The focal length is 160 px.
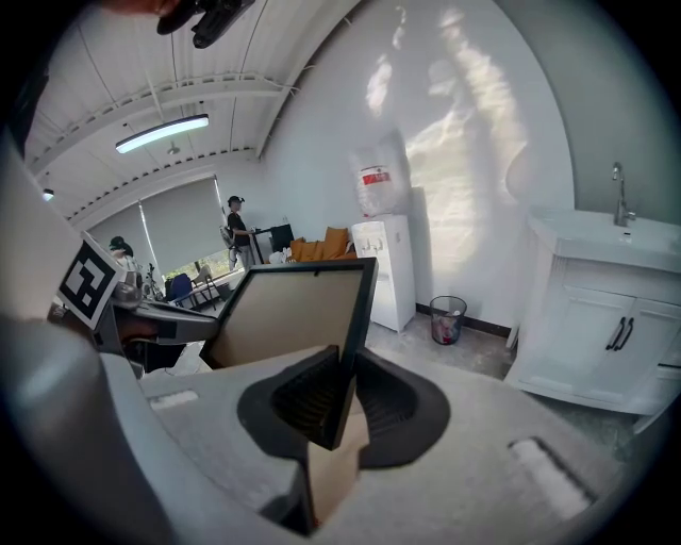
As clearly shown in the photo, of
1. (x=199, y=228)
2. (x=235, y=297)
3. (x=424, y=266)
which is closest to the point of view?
(x=235, y=297)

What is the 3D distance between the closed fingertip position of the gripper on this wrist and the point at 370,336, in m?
1.22

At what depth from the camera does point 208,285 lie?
7.637 ft

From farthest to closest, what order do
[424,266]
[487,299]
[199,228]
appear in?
[199,228]
[424,266]
[487,299]

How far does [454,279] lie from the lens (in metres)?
0.97

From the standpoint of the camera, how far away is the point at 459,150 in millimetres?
665

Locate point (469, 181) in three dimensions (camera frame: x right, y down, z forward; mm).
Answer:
(686, -473, 697)

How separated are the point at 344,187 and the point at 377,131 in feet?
1.98

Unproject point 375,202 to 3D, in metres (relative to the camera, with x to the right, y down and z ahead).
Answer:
(0.187, -0.413, 0.987)

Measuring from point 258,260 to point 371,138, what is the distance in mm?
2830

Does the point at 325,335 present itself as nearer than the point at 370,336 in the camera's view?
Yes

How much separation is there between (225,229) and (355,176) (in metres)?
2.78

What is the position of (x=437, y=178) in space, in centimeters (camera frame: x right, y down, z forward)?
(56.0, -54.0, 82.9)

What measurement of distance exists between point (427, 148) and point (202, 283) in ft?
12.43

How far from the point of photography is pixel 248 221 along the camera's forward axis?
9.606 feet

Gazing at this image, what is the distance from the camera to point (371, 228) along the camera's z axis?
39.43 inches

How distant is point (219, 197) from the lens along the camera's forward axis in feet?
8.45

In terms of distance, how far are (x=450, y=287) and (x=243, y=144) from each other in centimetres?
400.4

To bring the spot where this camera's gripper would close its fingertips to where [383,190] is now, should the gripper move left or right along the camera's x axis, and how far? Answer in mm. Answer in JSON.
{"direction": "right", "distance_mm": 246}

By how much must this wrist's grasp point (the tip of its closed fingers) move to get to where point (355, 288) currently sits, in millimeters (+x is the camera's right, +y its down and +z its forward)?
(15, -34, 27)

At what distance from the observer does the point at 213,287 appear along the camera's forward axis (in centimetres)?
265.6

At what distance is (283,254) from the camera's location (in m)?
2.70

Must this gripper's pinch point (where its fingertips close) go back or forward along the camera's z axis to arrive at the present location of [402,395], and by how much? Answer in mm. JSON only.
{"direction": "back", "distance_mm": 44}

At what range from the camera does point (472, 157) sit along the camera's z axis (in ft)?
2.05

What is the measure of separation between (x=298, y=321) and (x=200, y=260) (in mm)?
3872

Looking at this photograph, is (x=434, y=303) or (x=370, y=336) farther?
(x=370, y=336)

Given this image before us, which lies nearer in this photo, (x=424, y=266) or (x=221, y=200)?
(x=424, y=266)
